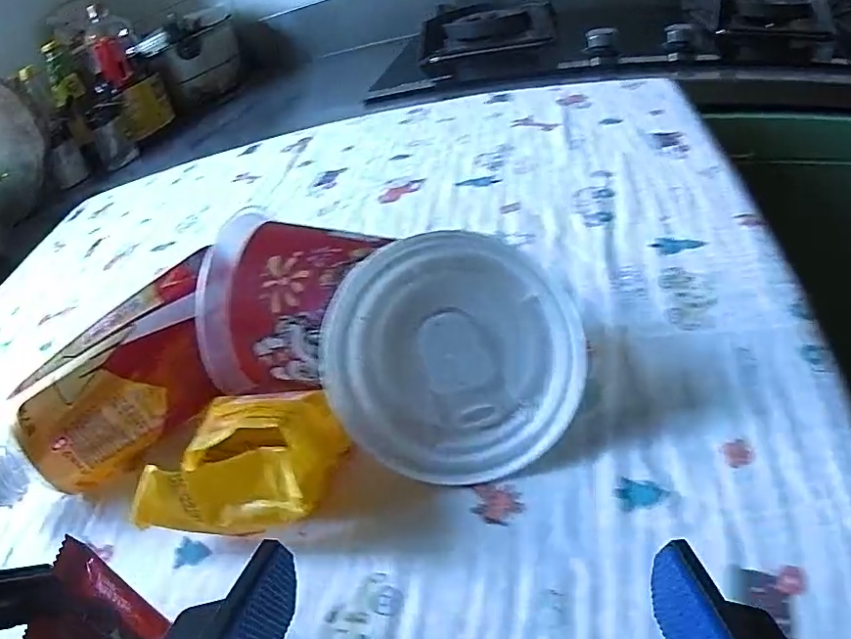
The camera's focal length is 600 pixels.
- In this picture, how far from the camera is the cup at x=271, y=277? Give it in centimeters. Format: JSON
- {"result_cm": 23.5}
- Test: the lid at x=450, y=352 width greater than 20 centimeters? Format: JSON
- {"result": false}
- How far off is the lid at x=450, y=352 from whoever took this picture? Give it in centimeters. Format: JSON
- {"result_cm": 22.9}
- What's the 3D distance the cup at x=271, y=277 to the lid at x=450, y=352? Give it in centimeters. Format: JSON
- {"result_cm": 8.1}
